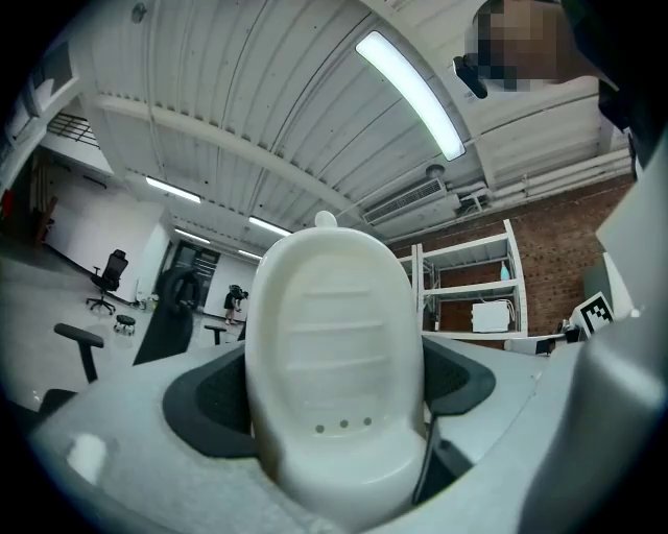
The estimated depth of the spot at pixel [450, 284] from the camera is 176 cm.
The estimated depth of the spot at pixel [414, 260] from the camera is 166 cm.
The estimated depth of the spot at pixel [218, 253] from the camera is 456 cm.
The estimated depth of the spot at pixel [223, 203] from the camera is 285 cm.
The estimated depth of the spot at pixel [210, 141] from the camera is 131 cm.
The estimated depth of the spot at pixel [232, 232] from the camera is 408 cm.
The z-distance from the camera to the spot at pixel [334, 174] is 197 cm.
